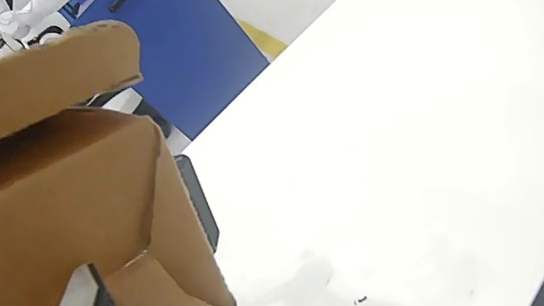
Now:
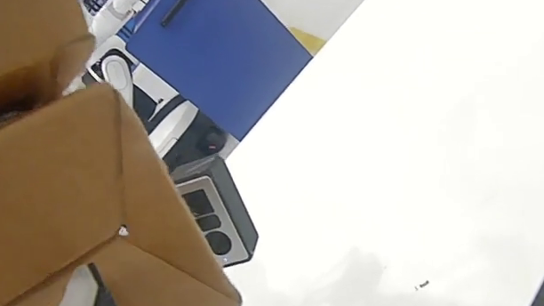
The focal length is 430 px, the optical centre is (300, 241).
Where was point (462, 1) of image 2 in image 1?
[416, 25]
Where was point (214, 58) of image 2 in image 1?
[166, 46]
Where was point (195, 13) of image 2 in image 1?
out of view
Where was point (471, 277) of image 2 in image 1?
[415, 283]
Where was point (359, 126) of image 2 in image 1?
[316, 134]
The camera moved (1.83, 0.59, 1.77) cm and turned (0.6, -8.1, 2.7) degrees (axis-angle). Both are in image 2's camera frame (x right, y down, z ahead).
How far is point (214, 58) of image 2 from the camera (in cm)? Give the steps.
Match in image 1: (166, 46)
Lens distortion: small
With the camera's turn undone = (166, 46) rotated by (-0.6, 8.1, -2.7) degrees = (222, 63)
Parallax in x = 222 - 214 = 8 px, too small to triangulate
Depth ≈ 144.3 cm
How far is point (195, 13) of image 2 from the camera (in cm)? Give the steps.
Match in image 1: out of view, so can't triangulate
Depth ≈ 136.0 cm
